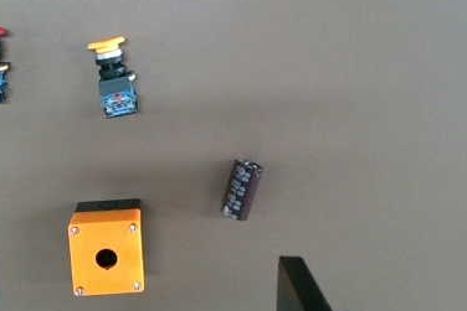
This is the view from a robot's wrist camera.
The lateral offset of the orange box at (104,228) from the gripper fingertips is five centimetres left.
